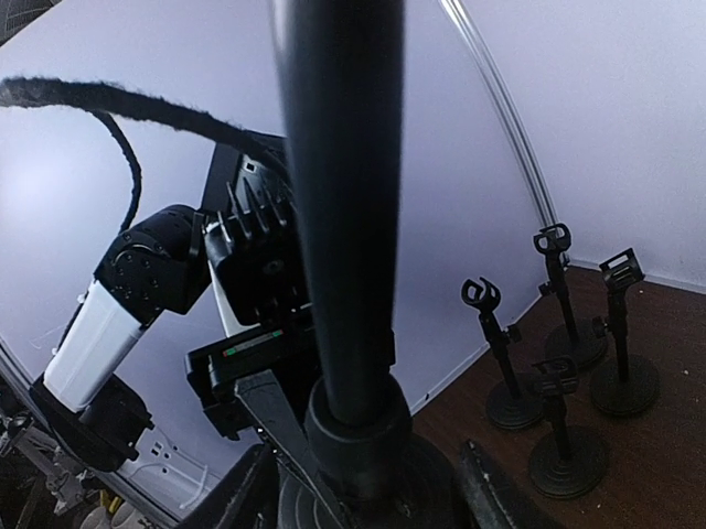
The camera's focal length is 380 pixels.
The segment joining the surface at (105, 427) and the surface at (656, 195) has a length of 85 cm.
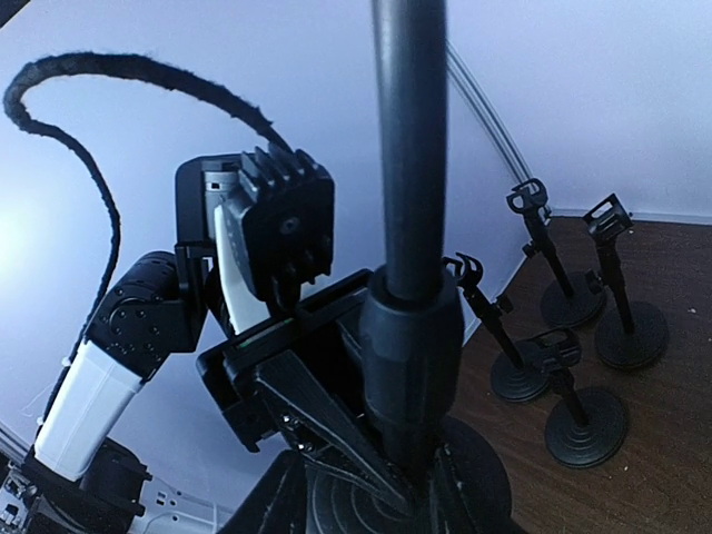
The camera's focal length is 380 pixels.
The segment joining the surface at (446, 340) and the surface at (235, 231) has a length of 7 cm.
